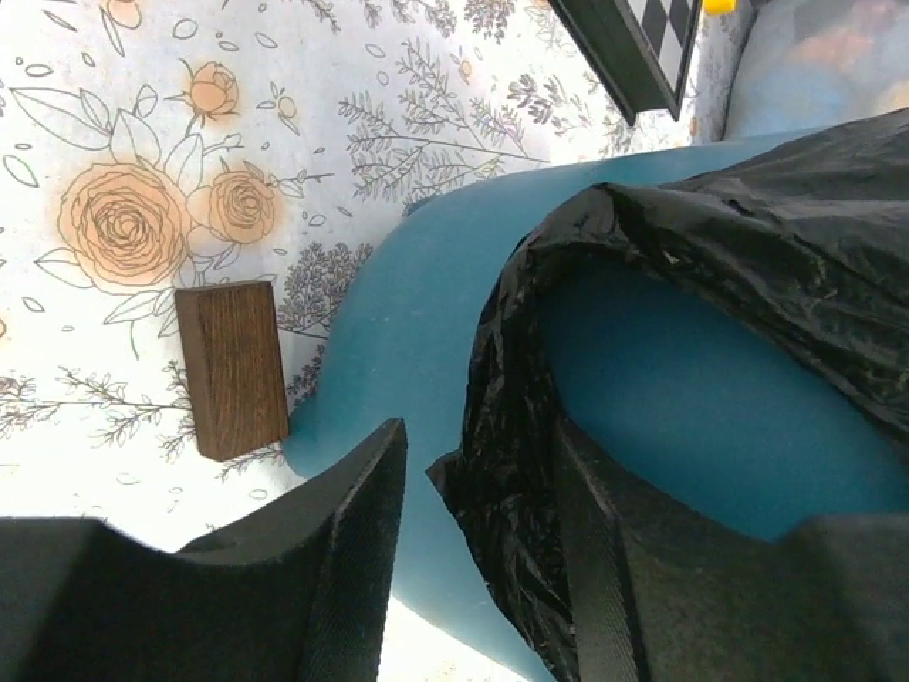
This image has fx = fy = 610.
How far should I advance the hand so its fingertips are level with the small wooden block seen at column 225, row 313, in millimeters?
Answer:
59 mm.
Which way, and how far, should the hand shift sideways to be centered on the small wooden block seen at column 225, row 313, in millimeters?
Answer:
Left: 87 mm.
